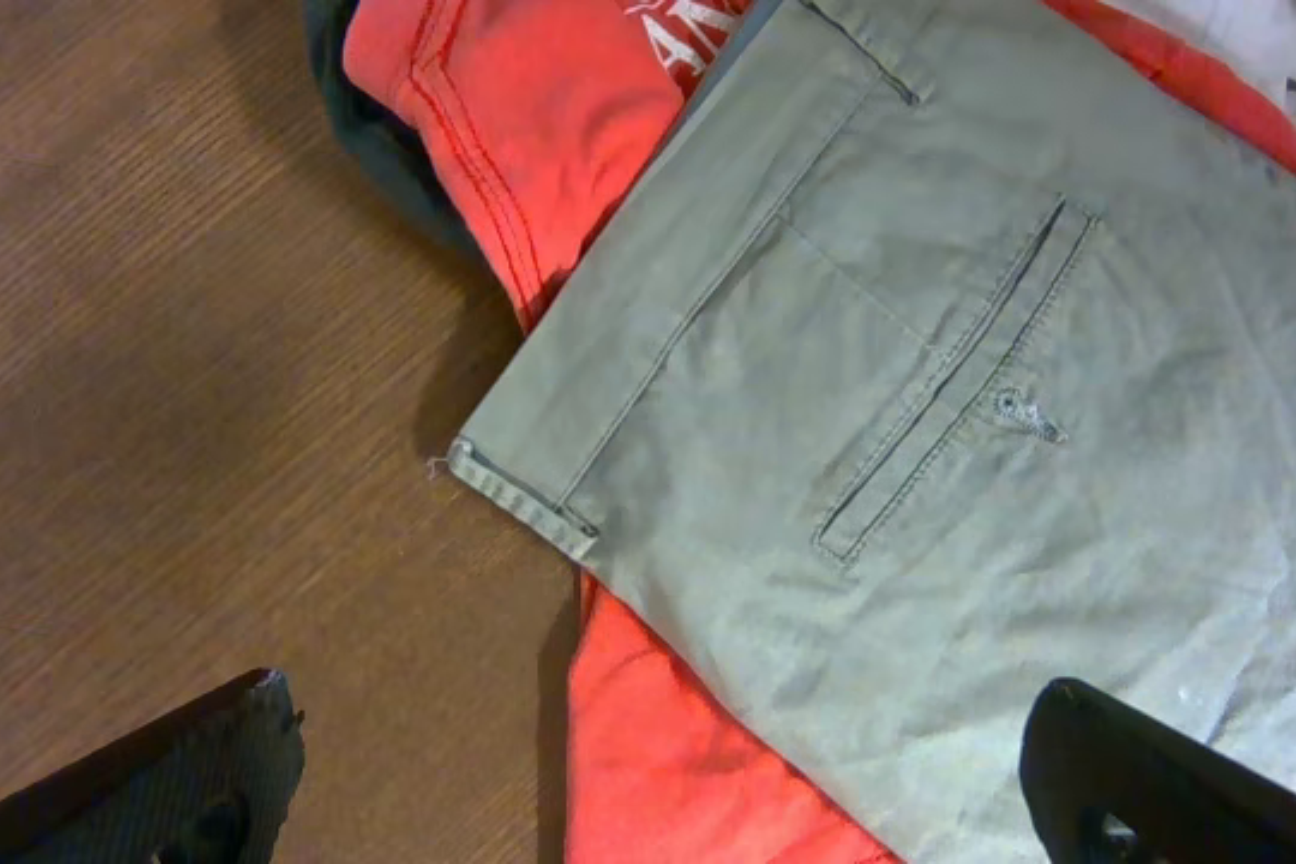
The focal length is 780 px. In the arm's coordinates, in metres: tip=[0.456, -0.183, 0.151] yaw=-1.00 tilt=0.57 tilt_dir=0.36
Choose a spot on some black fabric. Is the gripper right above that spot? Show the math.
Black fabric: pixel (382, 142)
Where the gripper would land: (599, 601)
Offset right in the picture ≈ -0.062 m
Offset up in the picture ≈ 0.127 m
Picture right, in the arm's axes = (cos(yaw), sin(yaw)) = (cos(-1.00), sin(-1.00)) = (0.540, -0.841)
Picture up, in the arm's axes = (-sin(yaw), cos(yaw)) = (0.841, 0.540)
Move = offset right × picture right + offset up × picture up = -0.062 × (0.540, -0.841) + 0.127 × (0.841, 0.540) = (0.073, 0.121) m
Target = tip + move = (0.456, -0.183) + (0.073, 0.121) = (0.529, -0.062) m
Distance to move = √(0.073² + 0.121²) = 0.141 m
Lined up (within 0.02 m)? 0.141 ≥ 0.02, so no
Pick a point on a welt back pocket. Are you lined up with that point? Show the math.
Welt back pocket: pixel (894, 469)
Where the gripper would land: (599, 601)
Offset right in the picture ≈ 0.088 m
Offset up in the picture ≈ 0.041 m
Picture right, in the arm's axes = (cos(yaw), sin(yaw)) = (cos(-1.00), sin(-1.00)) = (0.540, -0.841)
Picture up, in the arm's axes = (-sin(yaw), cos(yaw)) = (0.841, 0.540)
Move = offset right × picture right + offset up × picture up = 0.088 × (0.540, -0.841) + 0.041 × (0.841, 0.540) = (0.082, -0.052) m
Target = tip + move = (0.456, -0.183) + (0.082, -0.052) = (0.538, -0.235) m
Distance to move = √(0.082² + (-0.052)²) = 0.097 m
Lined up (within 0.02 m)? 0.097 ≥ 0.02, so no
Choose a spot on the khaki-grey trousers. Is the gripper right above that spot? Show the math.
Khaki-grey trousers: pixel (963, 397)
Where the gripper would land: (599, 601)
Offset right in the picture ≈ 0.109 m
Offset up in the picture ≈ 0.063 m
Picture right, in the arm's axes = (cos(yaw), sin(yaw)) = (cos(-1.00), sin(-1.00)) = (0.540, -0.841)
Picture up, in the arm's axes = (-sin(yaw), cos(yaw)) = (0.841, 0.540)
Move = offset right × picture right + offset up × picture up = 0.109 × (0.540, -0.841) + 0.063 × (0.841, 0.540) = (0.112, -0.058) m
Target = tip + move = (0.456, -0.183) + (0.112, -0.058) = (0.568, -0.241) m
Distance to move = √(0.112² + (-0.058)²) = 0.126 m
Lined up (within 0.02 m)? 0.126 ≥ 0.02, so no
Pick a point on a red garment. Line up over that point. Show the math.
Red garment: pixel (541, 130)
Where the gripper would land: (599, 601)
Offset right in the picture ≈ -0.020 m
Offset up in the picture ≈ 0.130 m
Picture right, in the arm's axes = (cos(yaw), sin(yaw)) = (cos(-1.00), sin(-1.00)) = (0.540, -0.841)
Picture up, in the arm's axes = (-sin(yaw), cos(yaw)) = (0.841, 0.540)
Move = offset right × picture right + offset up × picture up = -0.020 × (0.540, -0.841) + 0.130 × (0.841, 0.540) = (0.099, 0.087) m
Target = tip + move = (0.456, -0.183) + (0.099, 0.087) = (0.555, -0.096) m
Distance to move = √(0.099² + 0.087²) = 0.132 m
Lined up before moving (within 0.02 m)? 0.132 ≥ 0.02, so no
